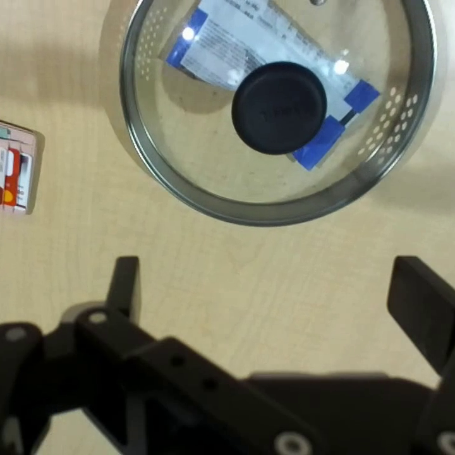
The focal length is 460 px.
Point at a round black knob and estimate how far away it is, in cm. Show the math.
Pixel: (280, 97)
Edges: (232, 108), (326, 108)
Apparent size = 326 - 232 = 94 px
Real size ≈ 5.3 cm
Distance = focal length × real size / apparent size = 460 × 5.3 / 94 = 25.9 cm
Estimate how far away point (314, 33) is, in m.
0.318
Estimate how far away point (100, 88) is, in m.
0.346
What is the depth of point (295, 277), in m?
0.414
